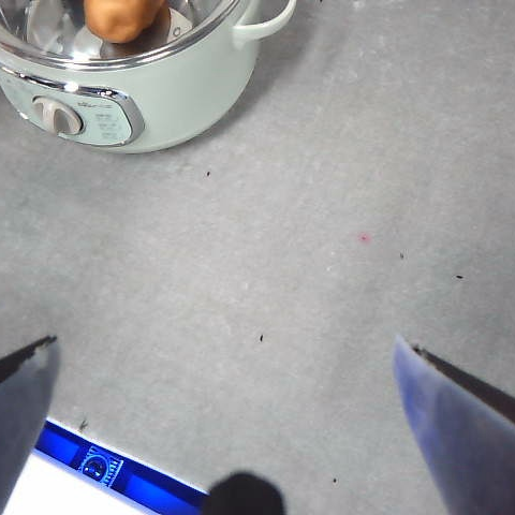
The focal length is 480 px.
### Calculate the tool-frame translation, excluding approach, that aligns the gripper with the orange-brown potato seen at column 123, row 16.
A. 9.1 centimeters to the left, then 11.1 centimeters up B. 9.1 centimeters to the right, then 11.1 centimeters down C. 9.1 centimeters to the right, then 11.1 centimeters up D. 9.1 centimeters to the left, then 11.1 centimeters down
A.

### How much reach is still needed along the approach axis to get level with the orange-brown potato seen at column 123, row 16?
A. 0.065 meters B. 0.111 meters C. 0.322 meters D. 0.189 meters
C.

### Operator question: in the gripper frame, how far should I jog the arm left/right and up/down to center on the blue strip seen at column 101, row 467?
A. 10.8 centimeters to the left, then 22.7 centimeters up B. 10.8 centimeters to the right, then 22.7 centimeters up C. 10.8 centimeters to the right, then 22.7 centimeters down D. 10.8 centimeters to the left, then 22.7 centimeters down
D.

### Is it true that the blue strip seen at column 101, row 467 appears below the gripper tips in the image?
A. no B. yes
B.

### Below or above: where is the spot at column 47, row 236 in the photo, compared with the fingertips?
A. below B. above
B.

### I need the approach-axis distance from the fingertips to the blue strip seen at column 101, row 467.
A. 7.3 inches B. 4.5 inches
A.

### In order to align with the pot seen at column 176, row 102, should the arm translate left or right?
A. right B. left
B.

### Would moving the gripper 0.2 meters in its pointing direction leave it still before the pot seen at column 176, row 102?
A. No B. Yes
B.

